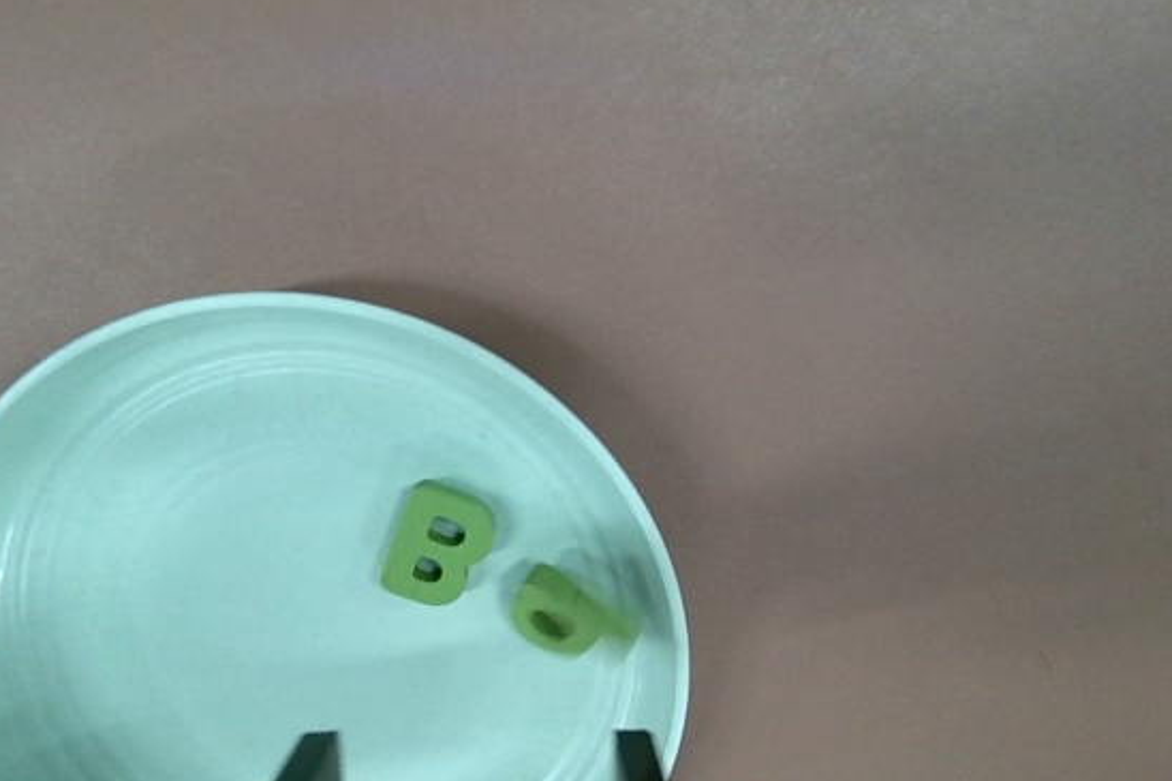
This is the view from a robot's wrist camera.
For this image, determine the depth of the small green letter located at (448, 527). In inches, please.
Maybe 8.5 in.
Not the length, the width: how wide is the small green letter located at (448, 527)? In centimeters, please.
Roughly 2.2 cm.
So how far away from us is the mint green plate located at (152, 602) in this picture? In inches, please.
About 9.0 in.
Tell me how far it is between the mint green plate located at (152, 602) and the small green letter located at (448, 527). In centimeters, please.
The distance is about 8.7 cm.
